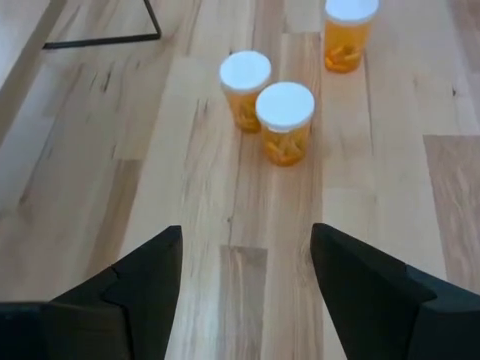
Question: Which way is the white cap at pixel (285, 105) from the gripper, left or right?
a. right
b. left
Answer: a

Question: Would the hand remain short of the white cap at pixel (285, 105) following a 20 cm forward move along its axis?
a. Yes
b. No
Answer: b

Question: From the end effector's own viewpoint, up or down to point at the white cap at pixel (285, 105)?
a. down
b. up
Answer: b

